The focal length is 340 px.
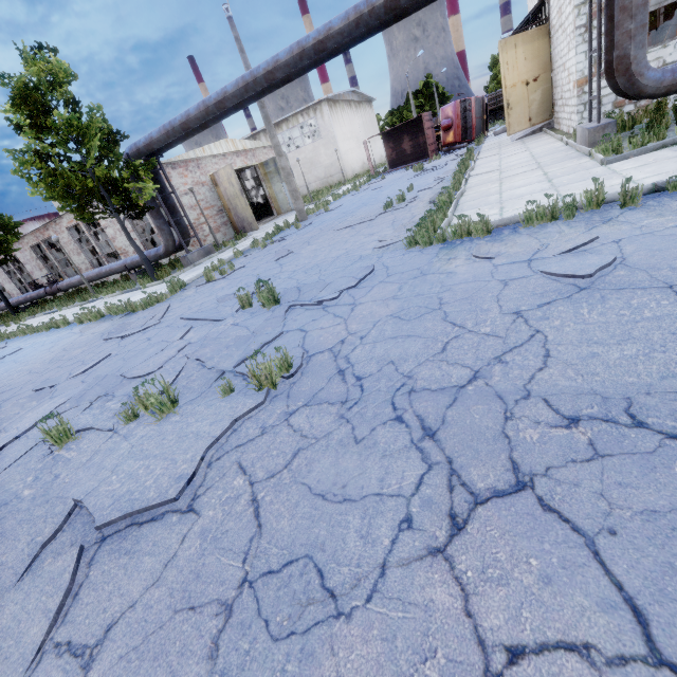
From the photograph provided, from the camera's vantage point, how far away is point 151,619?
1.86 metres

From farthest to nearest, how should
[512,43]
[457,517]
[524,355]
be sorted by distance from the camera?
[512,43] > [524,355] > [457,517]

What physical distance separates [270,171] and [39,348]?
65.2 feet

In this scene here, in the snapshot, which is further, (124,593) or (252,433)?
(252,433)

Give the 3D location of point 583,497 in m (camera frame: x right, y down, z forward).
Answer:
(1.21, 0.79, 1.68)

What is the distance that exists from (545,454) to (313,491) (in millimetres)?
1433

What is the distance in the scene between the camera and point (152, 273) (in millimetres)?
15852

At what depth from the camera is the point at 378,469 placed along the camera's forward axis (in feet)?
7.35

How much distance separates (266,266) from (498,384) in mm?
8566

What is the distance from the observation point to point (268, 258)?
1106 centimetres

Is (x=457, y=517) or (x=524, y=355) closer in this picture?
(x=457, y=517)

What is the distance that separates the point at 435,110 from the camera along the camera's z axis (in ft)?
208

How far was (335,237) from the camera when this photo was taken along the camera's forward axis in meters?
10.3

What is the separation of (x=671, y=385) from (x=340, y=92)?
42215 mm

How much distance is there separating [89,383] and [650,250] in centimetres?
776

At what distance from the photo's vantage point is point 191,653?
1.65 meters

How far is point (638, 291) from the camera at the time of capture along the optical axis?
299 cm

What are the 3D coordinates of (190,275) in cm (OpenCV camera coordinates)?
(-597, -255, 1370)

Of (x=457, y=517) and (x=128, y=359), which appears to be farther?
(x=128, y=359)

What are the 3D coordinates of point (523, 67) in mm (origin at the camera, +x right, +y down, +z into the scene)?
(8538, -12549, 15656)

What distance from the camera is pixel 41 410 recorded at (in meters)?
5.32

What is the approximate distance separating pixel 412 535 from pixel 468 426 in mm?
836

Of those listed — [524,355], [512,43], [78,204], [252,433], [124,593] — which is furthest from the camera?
[512,43]
